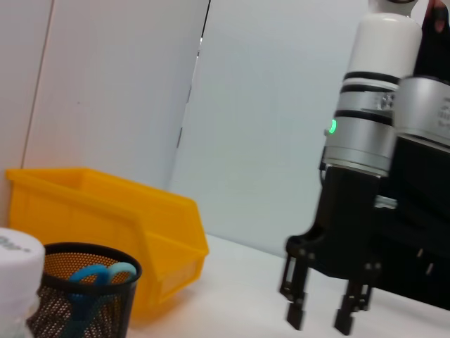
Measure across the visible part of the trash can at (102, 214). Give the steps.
True size ~ 23.3 cm
Endpoints: (45, 168), (188, 284)
Size in the image = sqrt((188 - 45)**2 + (284 - 168)**2) = 184 px
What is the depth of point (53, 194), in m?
0.480
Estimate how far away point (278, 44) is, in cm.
83.1
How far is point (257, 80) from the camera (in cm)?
84.8
